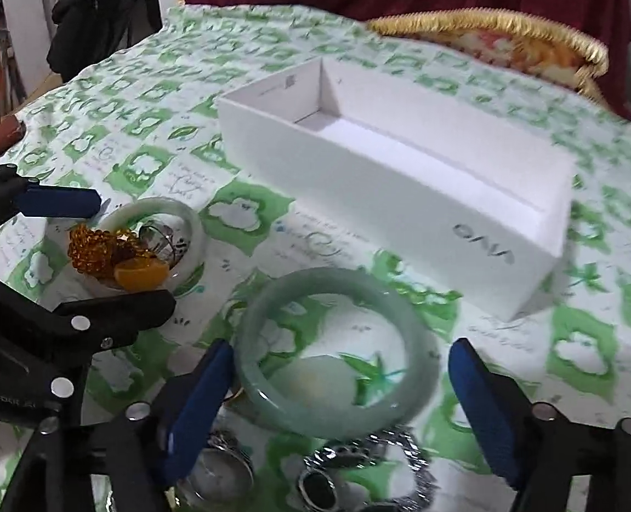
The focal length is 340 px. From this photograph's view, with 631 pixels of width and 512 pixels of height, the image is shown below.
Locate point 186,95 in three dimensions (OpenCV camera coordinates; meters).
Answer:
(-0.119, -0.144, 0.265)

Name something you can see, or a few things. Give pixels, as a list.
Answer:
- darker green bangle [333, 354]
- silver ring [223, 474]

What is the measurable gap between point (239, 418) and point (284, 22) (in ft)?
1.687

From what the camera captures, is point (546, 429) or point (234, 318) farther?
point (234, 318)

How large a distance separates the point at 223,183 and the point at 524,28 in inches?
15.87

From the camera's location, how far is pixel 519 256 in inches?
4.15

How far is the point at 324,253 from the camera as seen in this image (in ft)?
0.503

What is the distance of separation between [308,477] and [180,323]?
8.0 cm

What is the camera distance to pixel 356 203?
0.491 ft

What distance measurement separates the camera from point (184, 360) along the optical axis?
12.2 cm

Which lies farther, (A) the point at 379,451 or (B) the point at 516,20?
(B) the point at 516,20

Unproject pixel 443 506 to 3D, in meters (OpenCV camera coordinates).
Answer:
(0.041, 0.085, 0.084)

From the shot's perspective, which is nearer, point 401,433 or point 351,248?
point 401,433

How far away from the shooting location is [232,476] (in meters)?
0.094

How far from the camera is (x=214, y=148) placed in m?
0.212

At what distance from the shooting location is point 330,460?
9.4 centimetres

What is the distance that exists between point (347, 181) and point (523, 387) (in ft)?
0.379

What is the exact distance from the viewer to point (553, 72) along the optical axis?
0.322m
